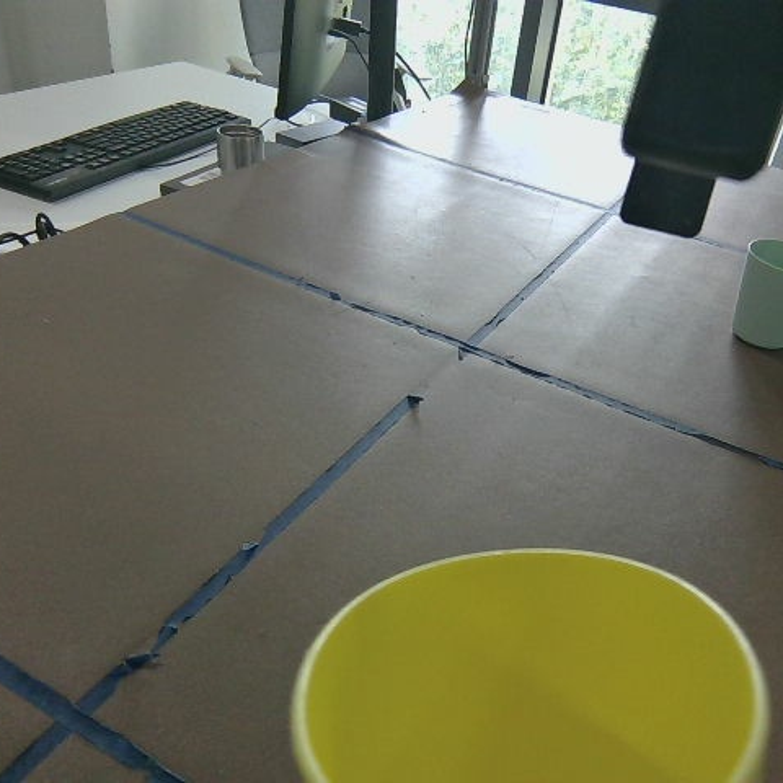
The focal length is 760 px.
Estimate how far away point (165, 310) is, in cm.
62.8
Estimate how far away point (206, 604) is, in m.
0.399
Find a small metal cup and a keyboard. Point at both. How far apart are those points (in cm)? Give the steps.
Small metal cup: pixel (240, 142), depth ≈ 93.3 cm
Keyboard: pixel (49, 172), depth ≈ 99.5 cm
Offset across the image ≈ 27.1 cm
Depth offset = 99.5 − 93.3 = 6.2 cm
Straight-line distance = √(offset across the image² + depth offset²) = √(27.1² + 6.2²) = 27.8 cm
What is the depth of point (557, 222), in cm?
89.2
